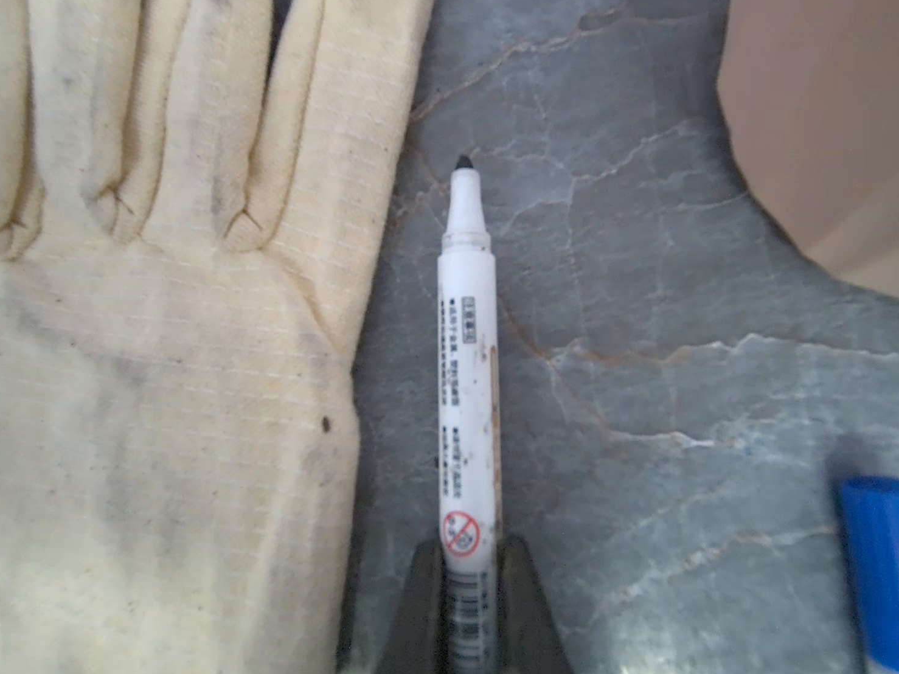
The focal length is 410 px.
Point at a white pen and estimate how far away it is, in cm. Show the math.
Pixel: (468, 312)
Edge pixels: (439, 427), (499, 427)
Span in the image = 499 − 439 = 60 px
Physical span ≈ 1.3 cm
Depth = focal length × physical span ÷ span in the image = 410 × 1.3 ÷ 60 = 8.9 cm
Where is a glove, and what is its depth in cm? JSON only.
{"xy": [127, 276], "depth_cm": 10.0}
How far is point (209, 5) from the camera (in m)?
0.098
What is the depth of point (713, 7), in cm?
10.2
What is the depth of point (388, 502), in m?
0.101
